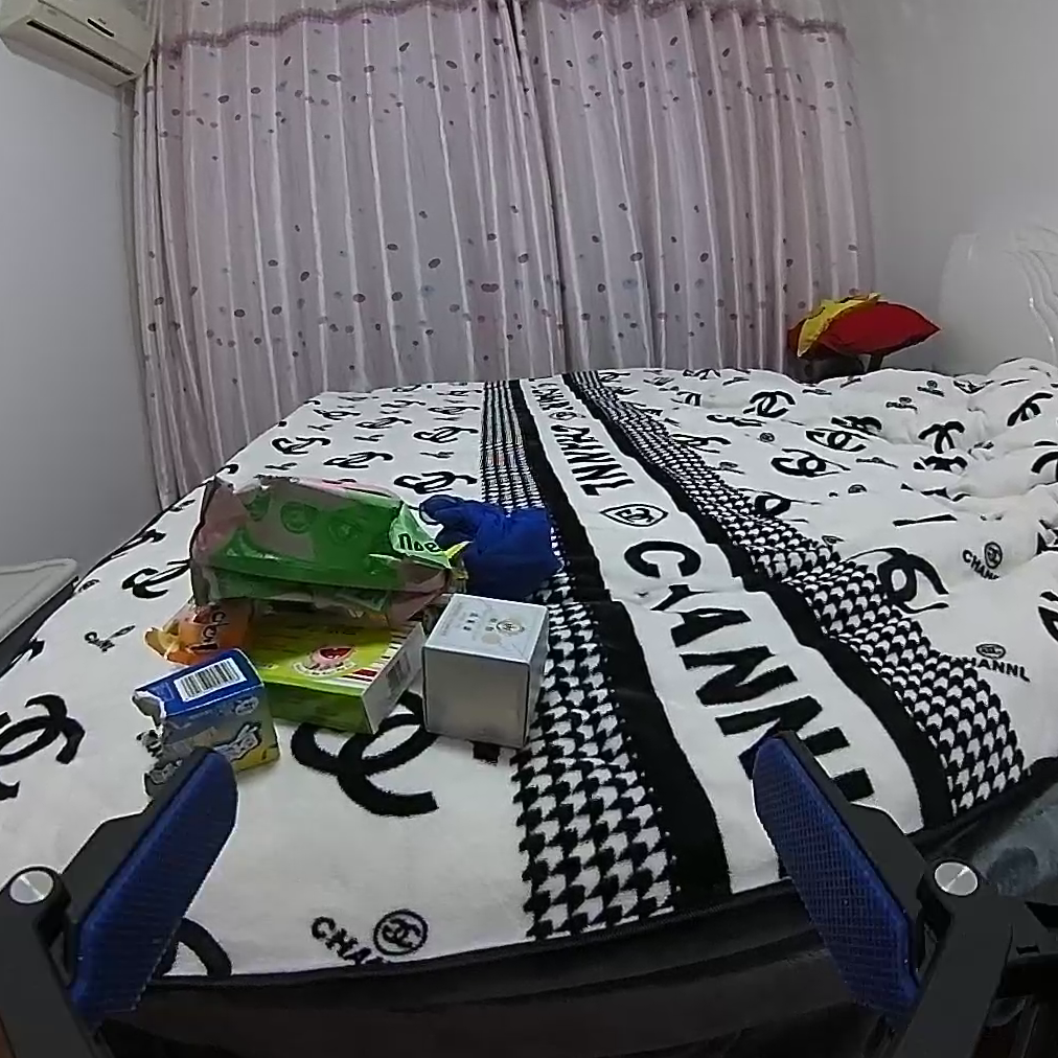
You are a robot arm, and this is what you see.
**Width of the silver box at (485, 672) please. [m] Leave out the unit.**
0.065

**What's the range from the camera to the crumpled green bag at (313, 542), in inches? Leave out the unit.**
15.9

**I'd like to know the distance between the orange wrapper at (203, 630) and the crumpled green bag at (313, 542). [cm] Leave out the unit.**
9.8

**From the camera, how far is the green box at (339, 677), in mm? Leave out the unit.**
374

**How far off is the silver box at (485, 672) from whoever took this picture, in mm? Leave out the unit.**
344

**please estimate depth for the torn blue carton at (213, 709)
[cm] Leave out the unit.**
31.9

